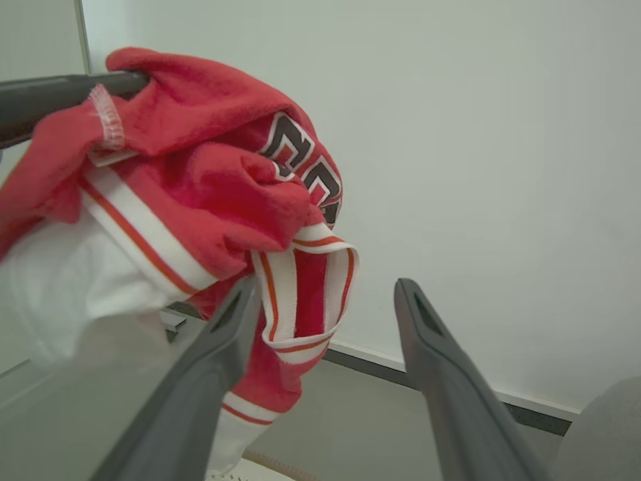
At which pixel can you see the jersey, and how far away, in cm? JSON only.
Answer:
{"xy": [214, 177], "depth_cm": 13.7}

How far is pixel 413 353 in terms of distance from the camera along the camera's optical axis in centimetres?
8.6

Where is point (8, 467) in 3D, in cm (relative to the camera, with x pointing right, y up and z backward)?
(-58.3, -42.1, -58.8)

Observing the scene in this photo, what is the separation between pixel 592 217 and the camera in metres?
0.519

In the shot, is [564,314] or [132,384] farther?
[132,384]

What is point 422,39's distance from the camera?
56.2 centimetres

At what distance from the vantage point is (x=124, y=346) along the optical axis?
0.473 ft

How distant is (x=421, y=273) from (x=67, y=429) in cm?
79.6

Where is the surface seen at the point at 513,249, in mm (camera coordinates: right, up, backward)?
(339, -16, -586)

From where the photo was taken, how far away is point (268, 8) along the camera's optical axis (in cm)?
66.1

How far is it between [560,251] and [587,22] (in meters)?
0.335

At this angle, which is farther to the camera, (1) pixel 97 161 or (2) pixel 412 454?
(2) pixel 412 454

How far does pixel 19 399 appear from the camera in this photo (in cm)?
72.2

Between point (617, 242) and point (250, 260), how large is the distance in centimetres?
61.8

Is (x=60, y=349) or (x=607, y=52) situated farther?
(x=607, y=52)

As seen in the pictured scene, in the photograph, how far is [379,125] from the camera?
2.075ft

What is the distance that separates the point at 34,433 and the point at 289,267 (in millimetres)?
859

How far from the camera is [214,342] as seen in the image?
0.081 m
